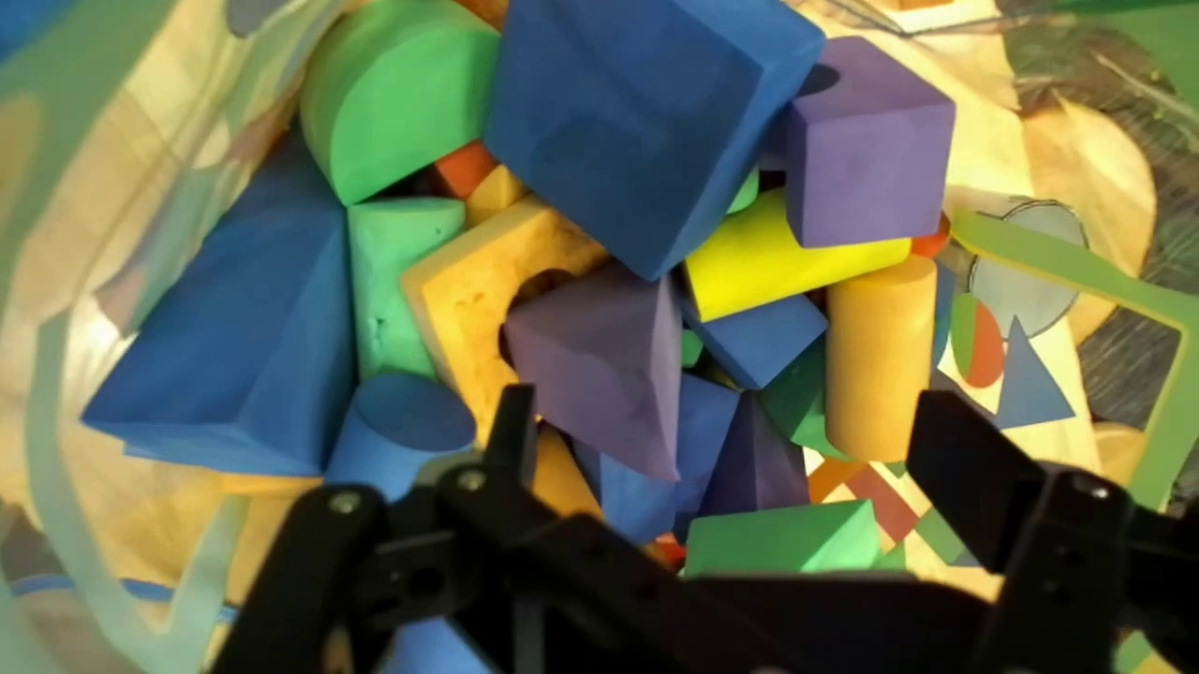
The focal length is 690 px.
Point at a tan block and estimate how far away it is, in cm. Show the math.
Position in the image: (468, 291)
Edges: (437, 364), (543, 206)
Apparent span = √((543 - 437)² + (364 - 206)²) = 190 px
True span ≈ 6.0 cm
Distance = focal length · true span / apparent span = 690 · 6.0 / 190 = 21.8 cm
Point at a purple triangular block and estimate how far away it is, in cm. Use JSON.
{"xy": [599, 360], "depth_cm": 18.6}
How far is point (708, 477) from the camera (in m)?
0.313
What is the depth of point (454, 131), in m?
0.225
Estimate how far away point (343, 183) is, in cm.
21.6
